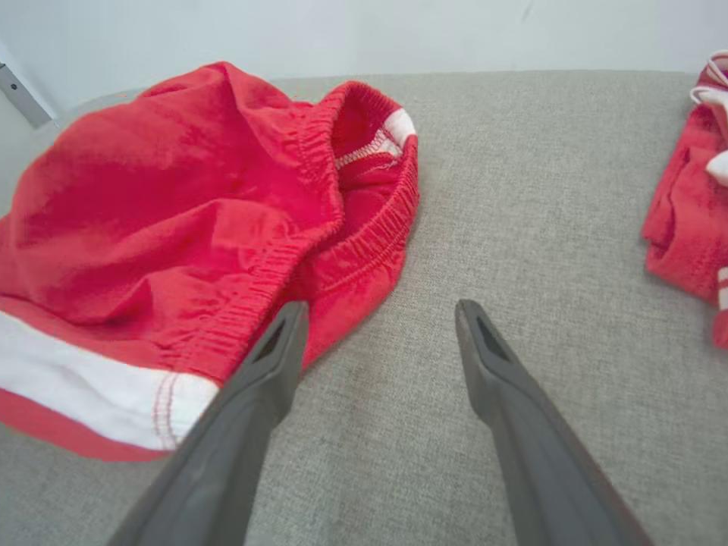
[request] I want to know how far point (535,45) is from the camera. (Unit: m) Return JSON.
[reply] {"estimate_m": 0.412}
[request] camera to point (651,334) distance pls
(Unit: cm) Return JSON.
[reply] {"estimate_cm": 12.2}
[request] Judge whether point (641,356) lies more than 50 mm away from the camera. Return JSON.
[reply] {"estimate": true}
